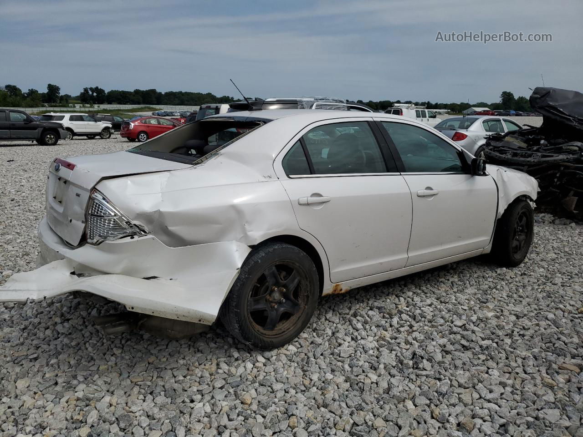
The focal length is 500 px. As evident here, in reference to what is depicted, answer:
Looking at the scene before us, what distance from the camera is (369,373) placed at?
3.16 meters

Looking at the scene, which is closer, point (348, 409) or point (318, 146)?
point (348, 409)

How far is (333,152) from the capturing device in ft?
12.0

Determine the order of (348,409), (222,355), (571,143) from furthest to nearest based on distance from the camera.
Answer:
1. (571,143)
2. (222,355)
3. (348,409)

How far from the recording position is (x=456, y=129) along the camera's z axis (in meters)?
12.8

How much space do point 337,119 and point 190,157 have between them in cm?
114

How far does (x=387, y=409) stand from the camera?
2791 mm

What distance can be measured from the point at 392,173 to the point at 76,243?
90.9 inches

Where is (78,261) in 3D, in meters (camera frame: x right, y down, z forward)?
(-1.24, 0.25, 2.90)

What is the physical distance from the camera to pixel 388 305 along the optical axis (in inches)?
164

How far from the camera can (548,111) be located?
836 centimetres

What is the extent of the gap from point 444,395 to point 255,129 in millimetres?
2132

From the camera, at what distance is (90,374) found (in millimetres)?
3057

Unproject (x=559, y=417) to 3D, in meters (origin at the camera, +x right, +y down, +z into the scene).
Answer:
(1.46, 1.09, 2.72)

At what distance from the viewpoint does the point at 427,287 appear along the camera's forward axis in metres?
4.56

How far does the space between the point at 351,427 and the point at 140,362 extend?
1.42m

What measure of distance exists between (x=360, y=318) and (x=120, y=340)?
5.90 feet

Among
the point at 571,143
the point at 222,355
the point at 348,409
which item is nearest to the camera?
the point at 348,409

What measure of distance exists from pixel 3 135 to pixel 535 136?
780 inches

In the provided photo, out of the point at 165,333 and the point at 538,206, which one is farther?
the point at 538,206

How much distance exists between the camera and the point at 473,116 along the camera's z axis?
44.0 ft

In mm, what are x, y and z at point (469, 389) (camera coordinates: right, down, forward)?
(1068, 1027, 2984)

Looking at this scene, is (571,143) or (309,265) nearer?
(309,265)
